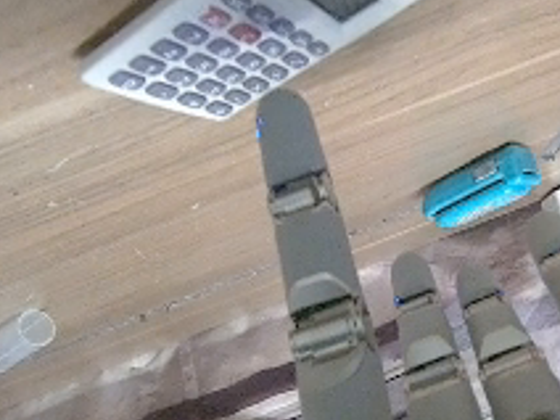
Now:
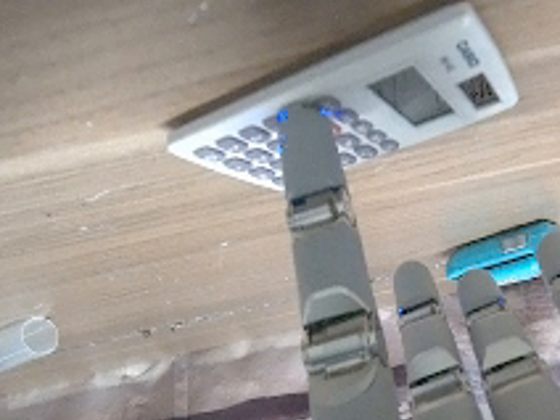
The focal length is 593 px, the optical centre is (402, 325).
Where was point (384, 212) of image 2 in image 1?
[347, 152]
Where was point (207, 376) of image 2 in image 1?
[212, 356]
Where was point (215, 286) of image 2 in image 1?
[198, 255]
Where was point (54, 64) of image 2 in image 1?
out of view
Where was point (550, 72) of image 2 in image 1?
out of view
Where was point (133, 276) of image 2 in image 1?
[114, 252]
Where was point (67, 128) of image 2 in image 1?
[11, 92]
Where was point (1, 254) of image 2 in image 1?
out of view
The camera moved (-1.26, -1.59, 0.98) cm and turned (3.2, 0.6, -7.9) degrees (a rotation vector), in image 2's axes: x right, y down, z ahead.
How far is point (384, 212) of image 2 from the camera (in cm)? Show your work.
Match in image 1: (347, 152)
Lens distortion: small, but non-square pixels can throw off triangulation
Depth by eye ≈ 29.1 cm
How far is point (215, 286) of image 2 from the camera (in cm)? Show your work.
Match in image 1: (198, 255)
Lens distortion: small, but non-square pixels can throw off triangulation
Depth by eye ≈ 38.0 cm
